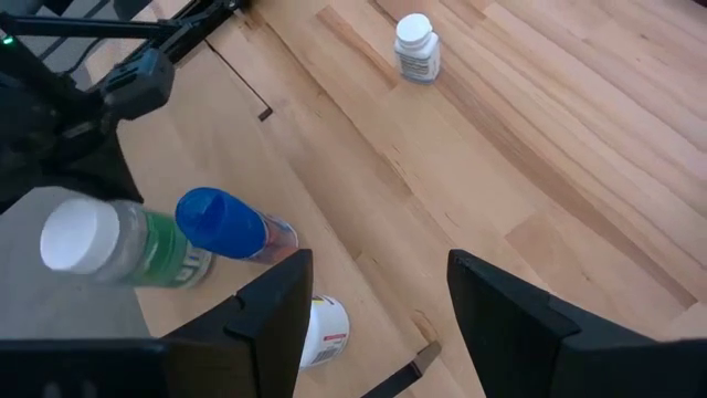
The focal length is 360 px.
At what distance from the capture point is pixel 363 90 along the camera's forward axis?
0.510 m

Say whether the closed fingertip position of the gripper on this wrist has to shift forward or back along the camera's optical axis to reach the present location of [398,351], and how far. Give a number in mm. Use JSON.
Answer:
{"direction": "forward", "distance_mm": 152}

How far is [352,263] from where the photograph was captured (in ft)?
0.960

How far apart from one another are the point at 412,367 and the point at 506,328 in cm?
18.9

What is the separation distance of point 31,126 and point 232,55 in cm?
45.1

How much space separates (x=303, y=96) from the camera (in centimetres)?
54.0

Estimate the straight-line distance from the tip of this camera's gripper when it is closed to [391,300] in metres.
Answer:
0.327

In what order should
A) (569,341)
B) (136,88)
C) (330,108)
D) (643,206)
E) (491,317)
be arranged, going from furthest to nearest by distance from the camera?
(330,108), (643,206), (136,88), (491,317), (569,341)

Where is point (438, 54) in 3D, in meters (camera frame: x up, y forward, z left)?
(0.184, 0.450, -0.110)

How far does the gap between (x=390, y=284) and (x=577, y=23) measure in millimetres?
399

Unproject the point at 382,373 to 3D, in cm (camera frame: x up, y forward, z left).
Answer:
(-12.5, 26.0, -2.3)

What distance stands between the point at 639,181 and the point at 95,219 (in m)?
0.499

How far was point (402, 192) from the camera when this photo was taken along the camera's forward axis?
451mm

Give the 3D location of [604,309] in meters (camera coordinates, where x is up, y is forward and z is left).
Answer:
(-0.108, 0.355, -0.254)

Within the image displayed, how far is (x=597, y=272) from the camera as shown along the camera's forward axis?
36.5cm

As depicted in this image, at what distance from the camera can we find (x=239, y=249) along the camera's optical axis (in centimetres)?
24.0

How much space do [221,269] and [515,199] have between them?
32.3cm

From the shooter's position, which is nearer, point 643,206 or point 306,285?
point 306,285

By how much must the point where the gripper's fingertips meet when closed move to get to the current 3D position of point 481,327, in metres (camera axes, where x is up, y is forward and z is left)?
(-0.012, -0.023, -0.021)

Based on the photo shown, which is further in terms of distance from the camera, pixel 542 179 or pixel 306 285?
pixel 542 179

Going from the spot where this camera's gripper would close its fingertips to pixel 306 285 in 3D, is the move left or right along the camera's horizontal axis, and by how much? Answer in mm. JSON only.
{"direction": "left", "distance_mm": 22}

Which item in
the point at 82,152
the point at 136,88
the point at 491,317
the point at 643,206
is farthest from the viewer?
the point at 643,206

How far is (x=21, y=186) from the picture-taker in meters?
0.227

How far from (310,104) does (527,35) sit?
30.5 centimetres

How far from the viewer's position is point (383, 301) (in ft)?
1.382

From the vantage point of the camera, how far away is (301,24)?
1.910 feet

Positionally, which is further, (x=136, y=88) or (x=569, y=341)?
(x=136, y=88)
